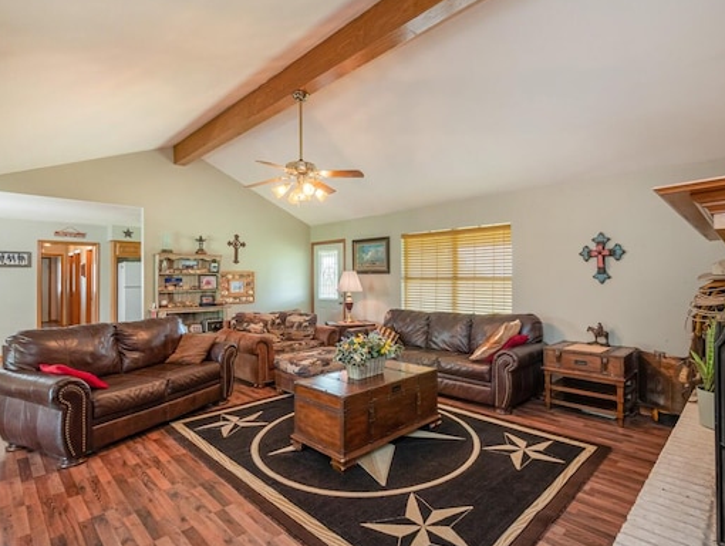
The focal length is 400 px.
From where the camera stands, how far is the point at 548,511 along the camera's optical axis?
2278 mm

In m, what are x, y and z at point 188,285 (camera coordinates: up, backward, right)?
(-0.19, -6.29, -2.69)

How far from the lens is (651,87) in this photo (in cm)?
292

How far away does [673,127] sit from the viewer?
3.29 m

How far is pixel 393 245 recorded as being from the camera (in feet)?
20.8

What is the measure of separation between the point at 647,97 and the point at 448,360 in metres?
2.97

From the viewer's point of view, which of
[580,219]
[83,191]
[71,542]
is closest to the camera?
[71,542]

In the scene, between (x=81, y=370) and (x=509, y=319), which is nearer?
(x=81, y=370)

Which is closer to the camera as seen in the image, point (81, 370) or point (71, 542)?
point (71, 542)

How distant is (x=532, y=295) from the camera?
4770mm

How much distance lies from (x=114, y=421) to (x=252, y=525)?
1.73 m

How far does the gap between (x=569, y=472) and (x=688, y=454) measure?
0.72 meters

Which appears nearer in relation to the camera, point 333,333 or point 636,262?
point 636,262

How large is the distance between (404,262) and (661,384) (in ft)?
11.6

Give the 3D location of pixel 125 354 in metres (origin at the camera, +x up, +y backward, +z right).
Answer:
(-0.82, -4.06, -2.36)

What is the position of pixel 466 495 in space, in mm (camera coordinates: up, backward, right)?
(-1389, -2463, 656)

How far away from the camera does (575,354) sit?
12.5ft

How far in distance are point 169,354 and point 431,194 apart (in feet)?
12.4

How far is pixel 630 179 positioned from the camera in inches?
158

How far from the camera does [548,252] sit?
15.2 ft

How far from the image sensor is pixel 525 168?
14.3ft

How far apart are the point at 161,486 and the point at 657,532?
2.77 metres

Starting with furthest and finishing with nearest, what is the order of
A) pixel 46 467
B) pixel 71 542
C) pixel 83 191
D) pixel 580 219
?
pixel 83 191 → pixel 580 219 → pixel 46 467 → pixel 71 542
